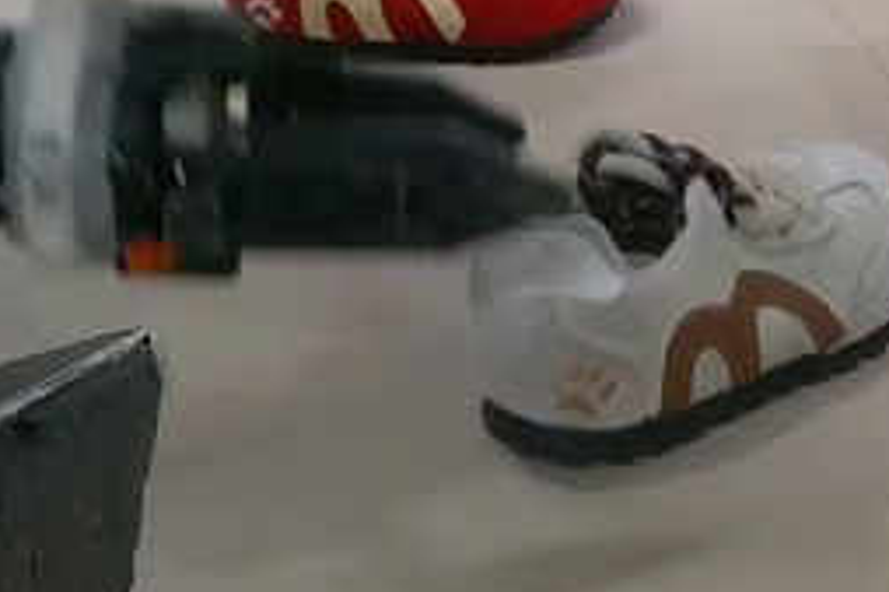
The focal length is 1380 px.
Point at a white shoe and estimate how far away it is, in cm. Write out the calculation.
Location: (708, 285)
Opposite edges: (703, 159), (703, 429)
Size in pixels = 429 - 159 = 270 px
Physical size: about 6.9 cm
Distance = focal length * physical size / size in pixels = 1380 * 6.9 / 270 = 35.3 cm
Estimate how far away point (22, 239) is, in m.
0.30
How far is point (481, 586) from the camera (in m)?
0.33
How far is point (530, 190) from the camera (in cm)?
32.1
